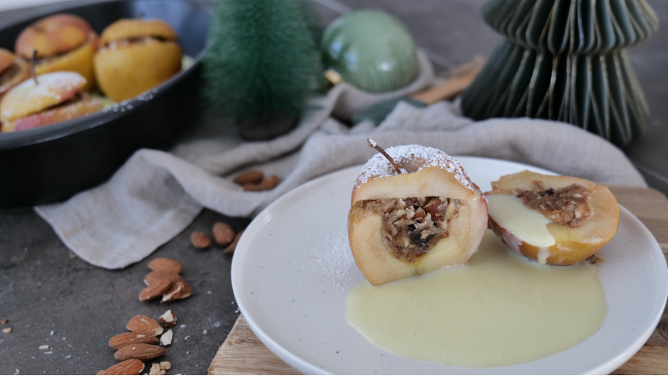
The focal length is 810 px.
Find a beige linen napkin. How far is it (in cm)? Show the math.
Location: (299, 160)
Opposite edges: (40, 215), (616, 148)
Size in the image = √((616 − 40)² + (215 − 148)²) = 580 px
Real size ≈ 36.7 cm
Depth = focal length × real size / size in the image = 810 × 36.7 / 580 = 51.3 cm
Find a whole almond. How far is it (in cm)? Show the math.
Location: (139, 353)
Opposite edges: (113, 354), (166, 350)
Size in the image = √((166 − 113)² + (354 − 350)²) = 53 px
Real size ≈ 2.6 cm
Depth = focal length × real size / size in the image = 810 × 2.6 / 53 = 39.7 cm
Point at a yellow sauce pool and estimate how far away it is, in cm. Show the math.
Location: (481, 310)
Opposite edges: (346, 317), (604, 302)
Size in the image = √((604 − 346)² + (317 − 302)²) = 258 px
Real size ≈ 12.4 cm
Depth = focal length × real size / size in the image = 810 × 12.4 / 258 = 38.9 cm
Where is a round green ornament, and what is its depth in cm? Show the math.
Location: (371, 51)
Opposite edges: (325, 32), (417, 71)
Size in the image = √((417 − 325)² + (71 − 32)²) = 100 px
Real size ≈ 7.6 cm
Depth = focal length × real size / size in the image = 810 × 7.6 / 100 = 61.6 cm
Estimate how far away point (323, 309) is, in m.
0.399
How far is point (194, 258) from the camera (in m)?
0.474
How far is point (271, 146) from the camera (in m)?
0.563
